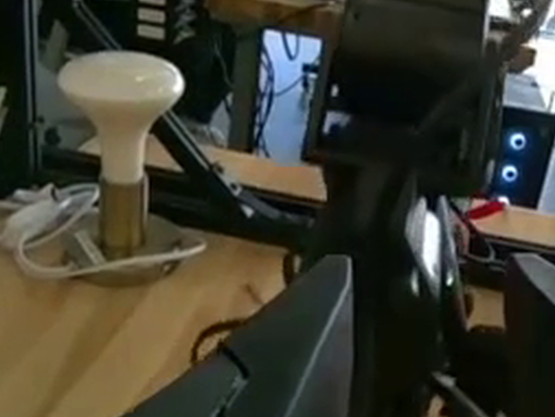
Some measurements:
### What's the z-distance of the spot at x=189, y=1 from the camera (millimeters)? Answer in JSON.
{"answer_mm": 1818}

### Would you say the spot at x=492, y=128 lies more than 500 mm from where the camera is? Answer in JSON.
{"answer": false}

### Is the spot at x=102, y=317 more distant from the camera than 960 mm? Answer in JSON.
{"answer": false}

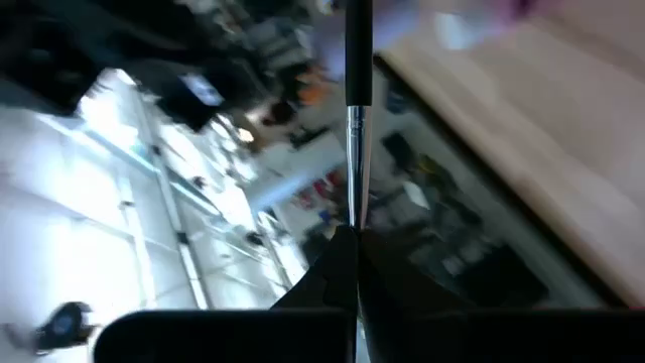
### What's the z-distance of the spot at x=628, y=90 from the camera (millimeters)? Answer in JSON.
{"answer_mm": 228}

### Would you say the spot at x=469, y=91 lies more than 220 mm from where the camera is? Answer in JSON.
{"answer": true}

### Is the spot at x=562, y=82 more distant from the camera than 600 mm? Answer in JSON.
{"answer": false}

